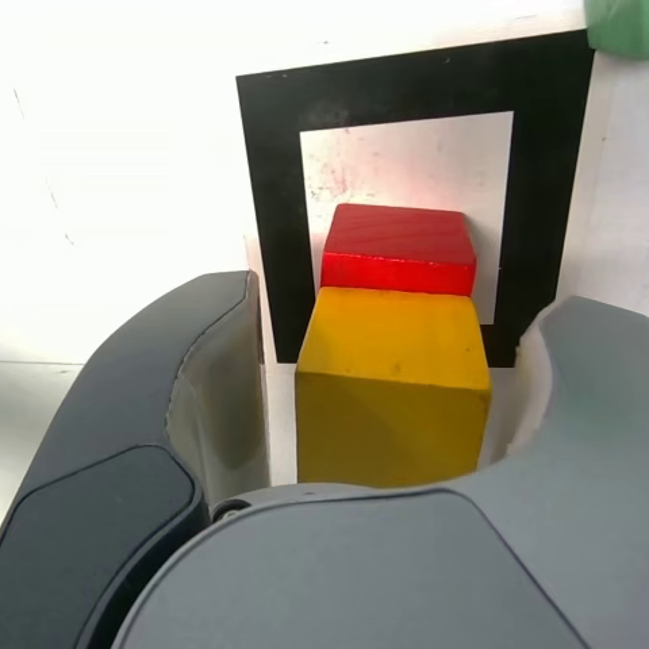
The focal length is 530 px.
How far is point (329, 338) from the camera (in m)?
0.125
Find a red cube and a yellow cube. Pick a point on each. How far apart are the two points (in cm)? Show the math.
Red cube: at (386, 249), depth ≈ 14.3 cm
Yellow cube: at (392, 379), depth ≈ 11.2 cm
Gap in the image plane ≈ 3.3 cm
Depth gap = 14.3 - 11.2 = 3.1 cm
Straight-line distance = √(gap in the image plane² + depth gap²) = √(3.3² + 3.1²) = 4.5 cm
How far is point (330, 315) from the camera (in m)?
0.133
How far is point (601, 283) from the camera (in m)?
0.167
